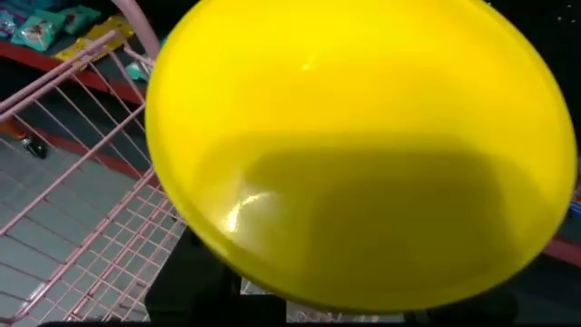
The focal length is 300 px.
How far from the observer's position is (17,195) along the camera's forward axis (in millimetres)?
1122

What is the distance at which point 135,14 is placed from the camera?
1.219 feet

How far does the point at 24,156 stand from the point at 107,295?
71.3cm

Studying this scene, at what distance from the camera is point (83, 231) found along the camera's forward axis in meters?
1.019

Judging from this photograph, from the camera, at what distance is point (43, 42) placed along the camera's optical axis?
0.773m

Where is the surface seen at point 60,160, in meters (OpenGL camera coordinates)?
(-0.933, 0.029, -1.185)

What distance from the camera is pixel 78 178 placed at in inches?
44.45

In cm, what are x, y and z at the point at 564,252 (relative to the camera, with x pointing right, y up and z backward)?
(49.2, -15.5, -53.8)

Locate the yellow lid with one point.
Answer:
(363, 154)

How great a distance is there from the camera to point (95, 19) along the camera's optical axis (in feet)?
2.791

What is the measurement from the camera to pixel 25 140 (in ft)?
3.677

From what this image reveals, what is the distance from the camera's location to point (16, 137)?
1136 mm
